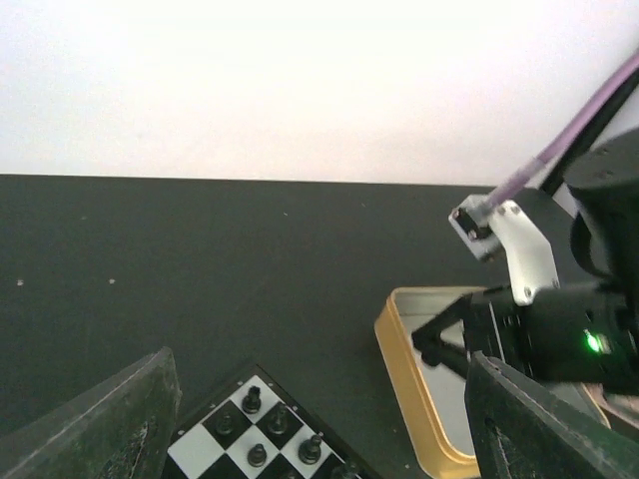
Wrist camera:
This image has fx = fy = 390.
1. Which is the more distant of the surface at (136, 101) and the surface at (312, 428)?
The surface at (136, 101).
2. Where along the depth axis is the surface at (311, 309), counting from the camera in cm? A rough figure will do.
46 cm.
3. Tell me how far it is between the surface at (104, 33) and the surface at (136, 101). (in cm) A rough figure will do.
9 cm.
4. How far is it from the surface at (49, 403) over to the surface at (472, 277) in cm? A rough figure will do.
52 cm.
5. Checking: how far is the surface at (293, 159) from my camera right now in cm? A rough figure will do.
65 cm.
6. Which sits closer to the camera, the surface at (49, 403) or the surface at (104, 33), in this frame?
The surface at (49, 403).
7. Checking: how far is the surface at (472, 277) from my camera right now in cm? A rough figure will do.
57 cm.
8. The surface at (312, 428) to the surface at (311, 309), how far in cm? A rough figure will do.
15 cm.
